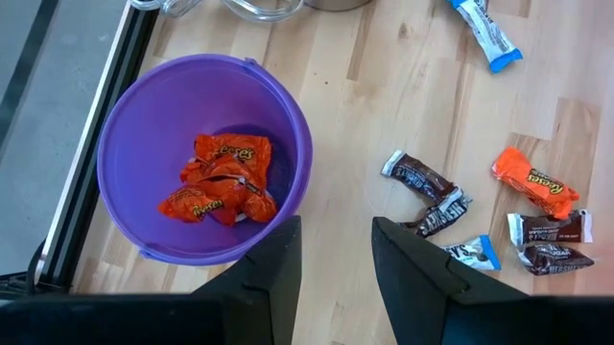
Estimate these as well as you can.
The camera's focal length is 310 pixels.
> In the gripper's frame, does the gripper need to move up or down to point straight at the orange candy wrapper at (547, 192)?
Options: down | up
down
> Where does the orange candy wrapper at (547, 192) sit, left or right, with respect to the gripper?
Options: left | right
right
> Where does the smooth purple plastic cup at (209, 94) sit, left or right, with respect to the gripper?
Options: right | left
left
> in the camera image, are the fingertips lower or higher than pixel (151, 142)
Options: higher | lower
lower
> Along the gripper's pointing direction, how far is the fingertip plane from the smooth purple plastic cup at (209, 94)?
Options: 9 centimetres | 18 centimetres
18 centimetres
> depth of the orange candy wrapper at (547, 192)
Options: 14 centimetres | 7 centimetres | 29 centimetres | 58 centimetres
29 centimetres
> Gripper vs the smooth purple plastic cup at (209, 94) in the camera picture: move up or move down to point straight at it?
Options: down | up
up
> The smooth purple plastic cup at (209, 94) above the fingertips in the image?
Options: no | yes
yes
